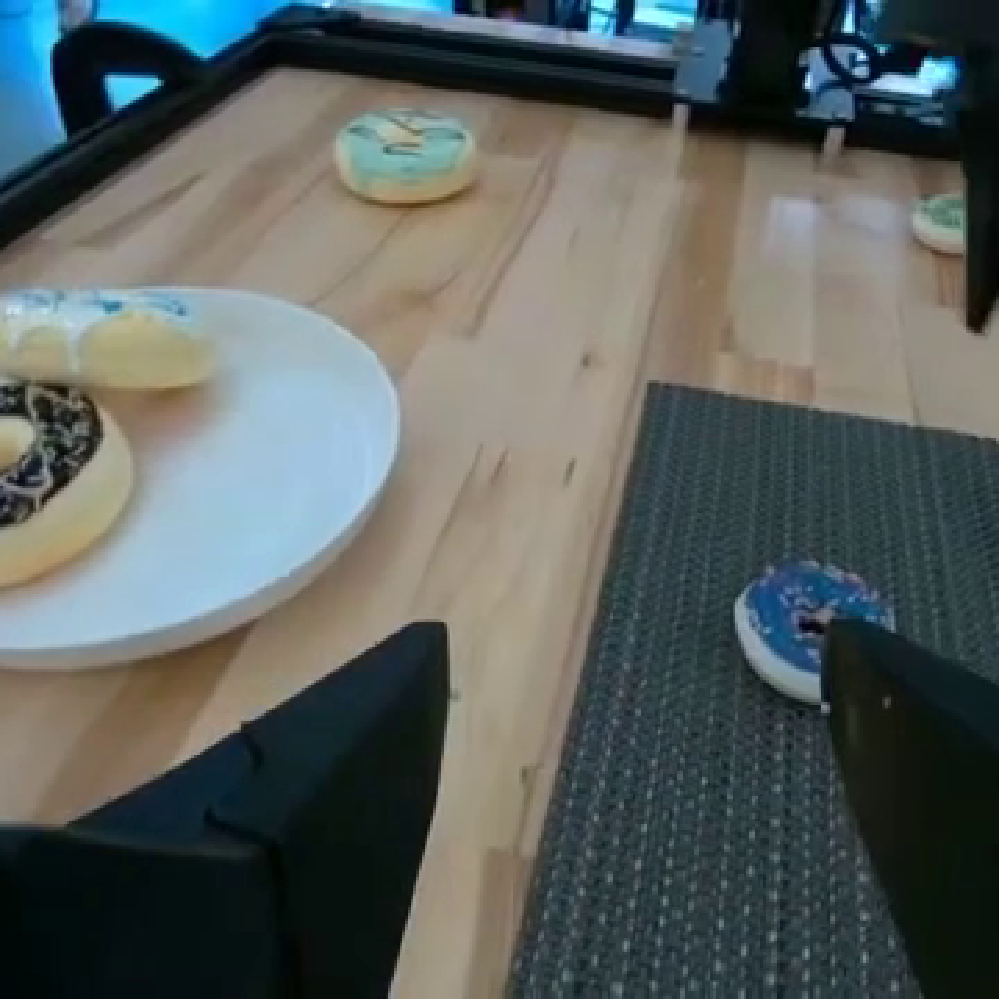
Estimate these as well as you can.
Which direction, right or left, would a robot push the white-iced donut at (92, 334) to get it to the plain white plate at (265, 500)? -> right
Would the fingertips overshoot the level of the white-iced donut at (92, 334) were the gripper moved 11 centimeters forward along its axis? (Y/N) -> N
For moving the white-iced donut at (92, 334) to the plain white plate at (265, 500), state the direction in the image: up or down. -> down
